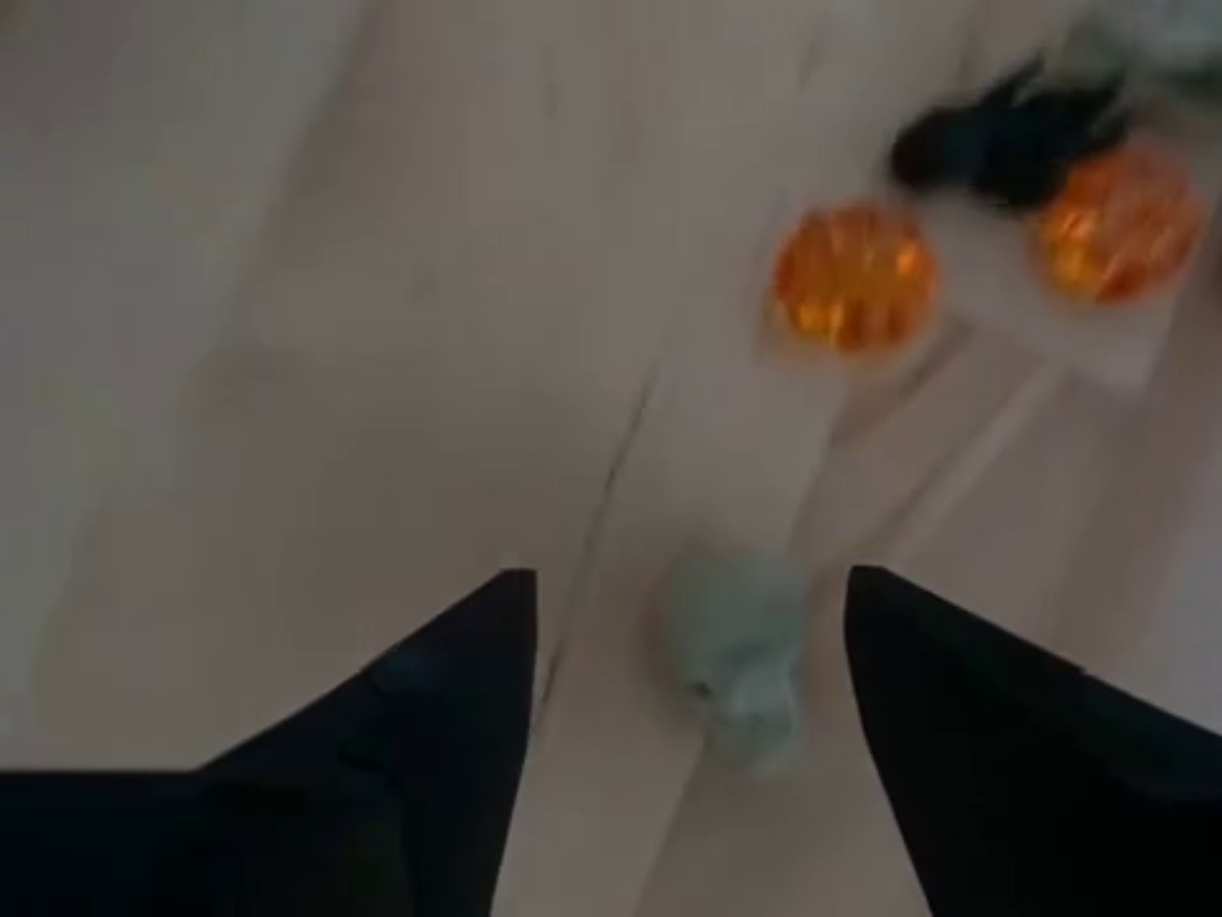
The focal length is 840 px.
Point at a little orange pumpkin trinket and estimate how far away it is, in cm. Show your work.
Pixel: (851, 289)
Opposite edges: (775, 278), (935, 278)
Span in the image = 935 − 775 = 160 px
True span ≈ 2.4 cm
Distance from the camera = focal length × true span ÷ span in the image = 840 × 2.4 ÷ 160 = 12.6 cm
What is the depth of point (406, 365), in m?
0.122
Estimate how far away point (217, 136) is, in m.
0.119
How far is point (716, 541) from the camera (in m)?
0.128
